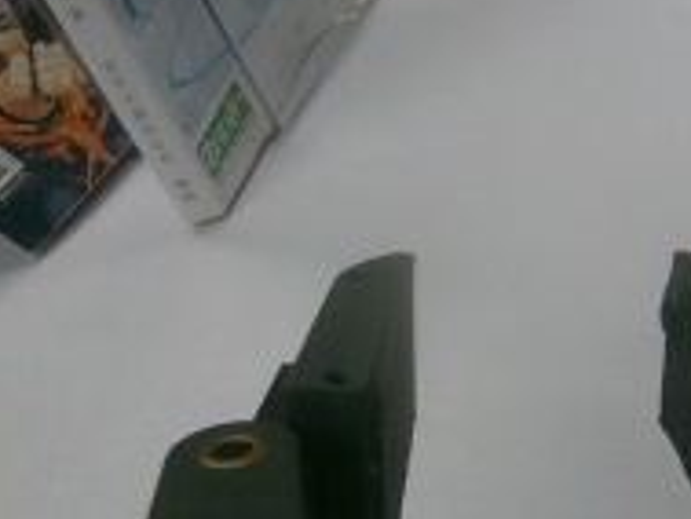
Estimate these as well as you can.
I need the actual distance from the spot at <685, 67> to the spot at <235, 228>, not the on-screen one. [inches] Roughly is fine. Around 7 in
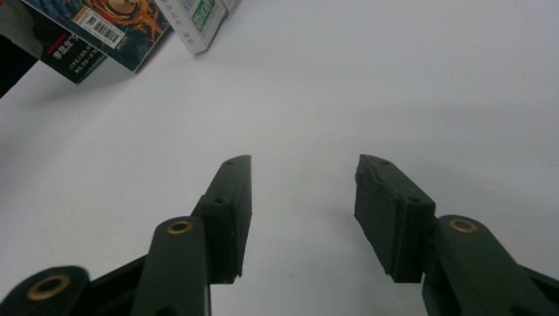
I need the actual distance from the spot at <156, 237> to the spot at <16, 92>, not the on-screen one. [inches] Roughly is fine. Around 21 in
